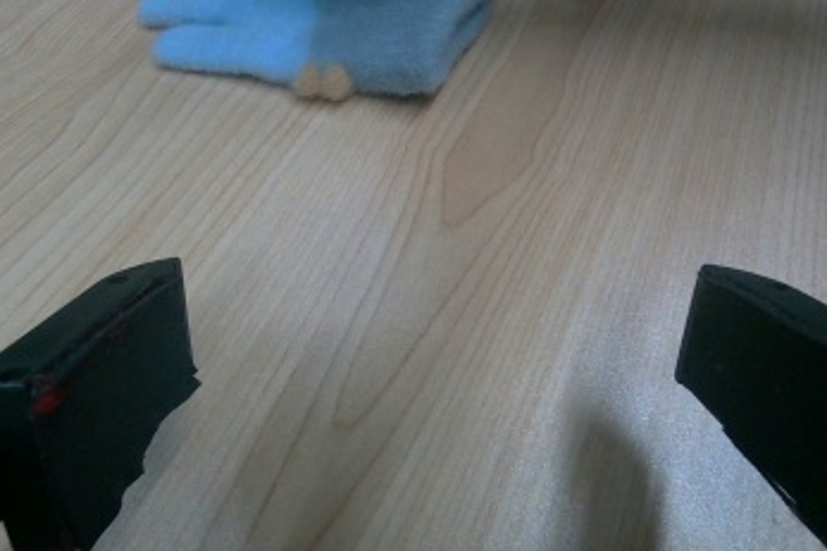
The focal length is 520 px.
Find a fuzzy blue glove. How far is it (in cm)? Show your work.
Location: (332, 36)
Endpoints: (158, 39), (473, 39)
Apparent size = 473 − 158 = 315 px
True size ≈ 10.9 cm
Depth = focal length × true size ÷ apparent size = 520 × 10.9 ÷ 315 = 18.0 cm
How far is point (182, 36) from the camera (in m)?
0.179
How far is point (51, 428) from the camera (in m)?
0.058
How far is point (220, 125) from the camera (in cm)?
16.4
